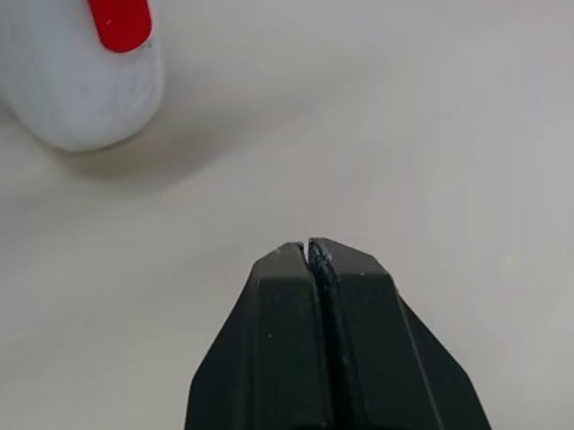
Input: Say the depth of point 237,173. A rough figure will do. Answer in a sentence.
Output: The camera sees point 237,173 at a depth of 19 centimeters.
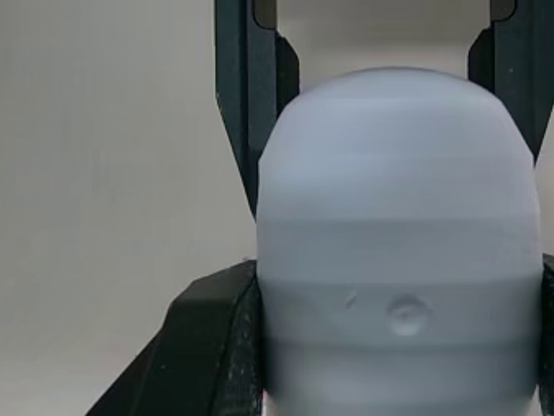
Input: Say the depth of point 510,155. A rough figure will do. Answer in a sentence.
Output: The camera sees point 510,155 at a depth of 9 centimeters.
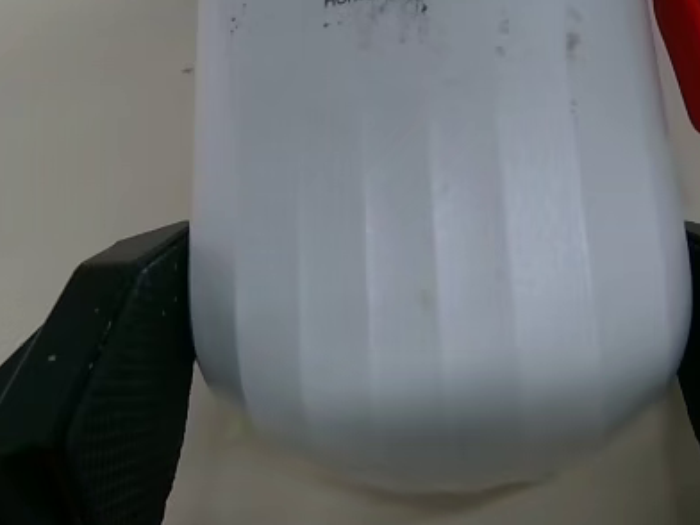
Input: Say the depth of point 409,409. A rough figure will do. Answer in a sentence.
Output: The camera sees point 409,409 at a depth of 7 centimeters.
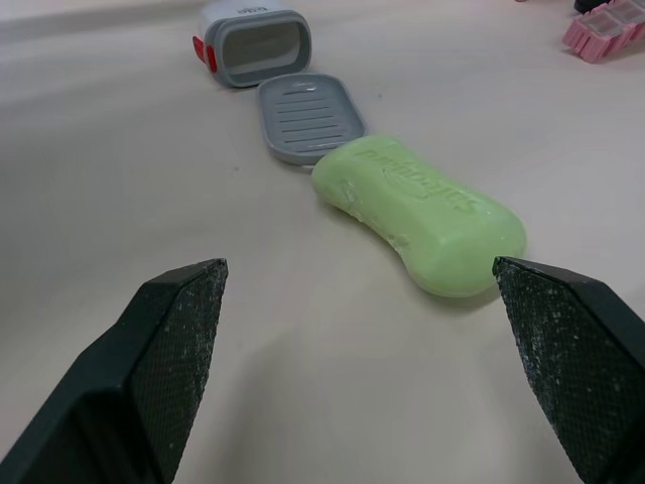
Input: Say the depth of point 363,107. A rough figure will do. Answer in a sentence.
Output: The camera sees point 363,107 at a depth of 24 centimeters.
